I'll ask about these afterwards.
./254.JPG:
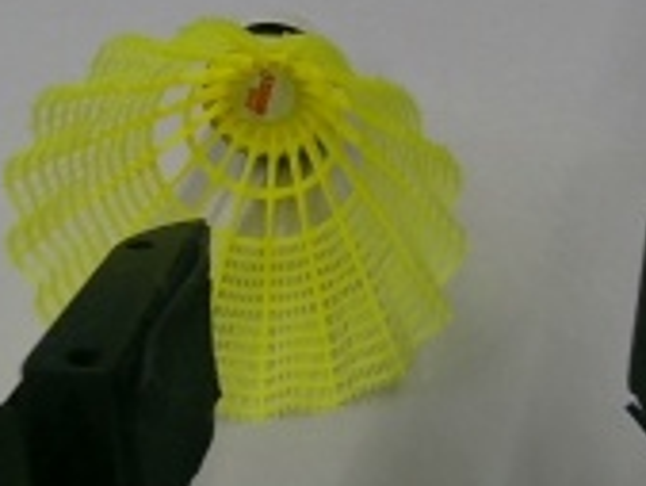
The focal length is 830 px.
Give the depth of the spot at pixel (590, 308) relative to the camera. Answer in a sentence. It's roughly 140 mm from the lens.
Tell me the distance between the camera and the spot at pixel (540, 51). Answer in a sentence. Its depth is about 187 mm.
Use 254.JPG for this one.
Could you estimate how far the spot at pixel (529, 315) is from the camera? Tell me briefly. About 141 mm.
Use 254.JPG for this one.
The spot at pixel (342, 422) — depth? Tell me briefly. 134 mm from the camera.
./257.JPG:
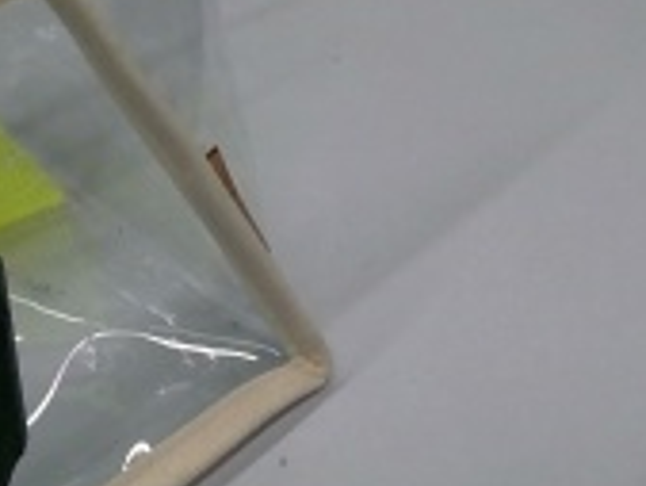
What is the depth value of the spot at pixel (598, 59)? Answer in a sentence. The spot at pixel (598, 59) sits about 320 mm away.
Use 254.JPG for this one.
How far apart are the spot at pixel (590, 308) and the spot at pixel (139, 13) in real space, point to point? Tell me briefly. roughly 148 mm
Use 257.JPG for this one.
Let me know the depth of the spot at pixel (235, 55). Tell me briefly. 357 mm, roughly.
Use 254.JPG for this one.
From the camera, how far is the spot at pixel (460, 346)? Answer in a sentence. The depth is 140 mm.
